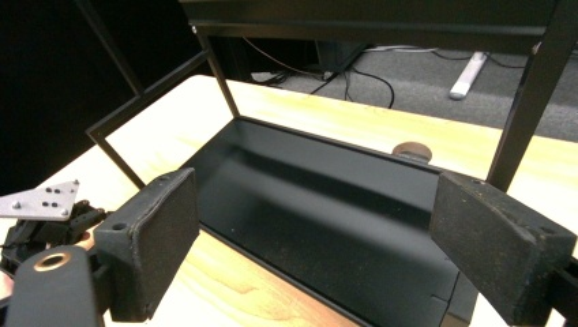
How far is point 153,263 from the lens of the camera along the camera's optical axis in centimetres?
7.0

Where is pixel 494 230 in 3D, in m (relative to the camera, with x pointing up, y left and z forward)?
(-0.016, -0.050, 0.071)

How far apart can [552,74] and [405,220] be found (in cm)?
18.0

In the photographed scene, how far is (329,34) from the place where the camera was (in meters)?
0.260

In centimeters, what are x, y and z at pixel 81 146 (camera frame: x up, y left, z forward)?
(6.7, 82.0, 116.3)

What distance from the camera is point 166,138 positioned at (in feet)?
1.643

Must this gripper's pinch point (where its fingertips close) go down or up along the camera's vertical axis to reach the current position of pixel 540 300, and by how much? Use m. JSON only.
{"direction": "down", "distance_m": 0.023}

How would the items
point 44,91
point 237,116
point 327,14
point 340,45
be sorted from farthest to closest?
point 340,45
point 44,91
point 237,116
point 327,14

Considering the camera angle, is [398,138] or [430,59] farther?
[430,59]

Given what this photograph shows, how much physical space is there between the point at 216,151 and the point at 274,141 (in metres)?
0.085

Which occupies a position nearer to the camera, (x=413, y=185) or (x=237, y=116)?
(x=413, y=185)

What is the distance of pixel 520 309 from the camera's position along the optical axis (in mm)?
65

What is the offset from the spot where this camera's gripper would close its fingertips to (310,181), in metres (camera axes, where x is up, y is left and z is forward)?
(-0.015, -0.016, 0.229)

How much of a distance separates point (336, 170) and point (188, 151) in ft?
0.782

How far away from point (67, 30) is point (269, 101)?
96.2 cm

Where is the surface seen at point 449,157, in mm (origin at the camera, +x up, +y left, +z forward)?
(7, -180, 332)

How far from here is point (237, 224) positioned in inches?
12.50

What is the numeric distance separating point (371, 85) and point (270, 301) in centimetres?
178.7

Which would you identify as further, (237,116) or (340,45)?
(340,45)

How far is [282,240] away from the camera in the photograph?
0.960 ft

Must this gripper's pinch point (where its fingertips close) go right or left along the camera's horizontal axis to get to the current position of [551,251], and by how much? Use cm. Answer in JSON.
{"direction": "right", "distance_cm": 4.4}

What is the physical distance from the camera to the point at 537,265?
0.199 feet

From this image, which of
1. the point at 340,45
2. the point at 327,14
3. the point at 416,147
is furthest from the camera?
the point at 340,45

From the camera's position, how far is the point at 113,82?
1.184 meters

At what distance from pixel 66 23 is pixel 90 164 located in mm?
819

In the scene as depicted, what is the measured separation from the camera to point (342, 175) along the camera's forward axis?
33.7 cm

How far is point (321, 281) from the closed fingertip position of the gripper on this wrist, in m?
0.174
